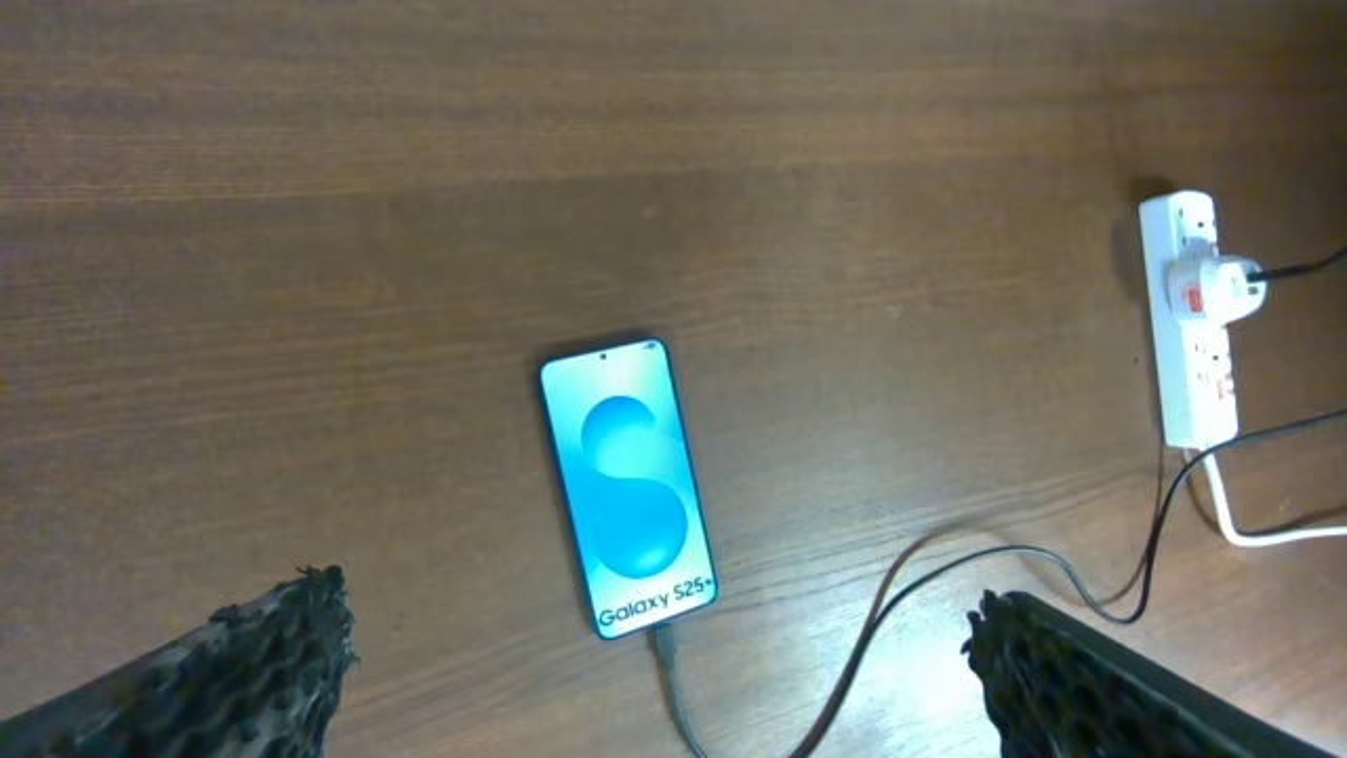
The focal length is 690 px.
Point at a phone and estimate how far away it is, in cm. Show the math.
Position in the image: (611, 396)
Edges: (600, 351), (659, 623)
Size in pixels = √((659 − 600)² + (623 − 351)²) = 278 px
Physical size ≈ 15.6 cm
Distance = focal length × physical size ÷ size in pixels = 690 × 15.6 ÷ 278 = 38.7 cm
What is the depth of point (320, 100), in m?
0.339
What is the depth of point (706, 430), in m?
0.410
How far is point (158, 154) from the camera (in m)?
0.313
